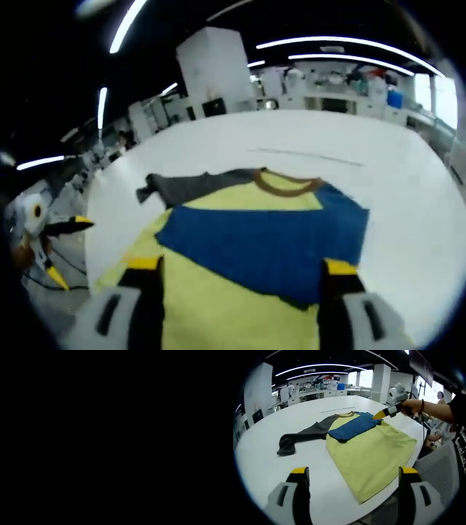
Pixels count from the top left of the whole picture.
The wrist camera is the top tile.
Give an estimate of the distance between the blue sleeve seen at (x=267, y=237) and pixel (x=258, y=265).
1.6 inches

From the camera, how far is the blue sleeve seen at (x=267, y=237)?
7.6 inches

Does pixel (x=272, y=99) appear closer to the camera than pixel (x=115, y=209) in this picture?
no

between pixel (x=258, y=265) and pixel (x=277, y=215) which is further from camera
pixel (x=277, y=215)

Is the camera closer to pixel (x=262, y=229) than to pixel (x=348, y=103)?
yes

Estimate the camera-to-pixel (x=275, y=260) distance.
6.4 inches

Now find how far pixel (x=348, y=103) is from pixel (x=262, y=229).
124.3 inches

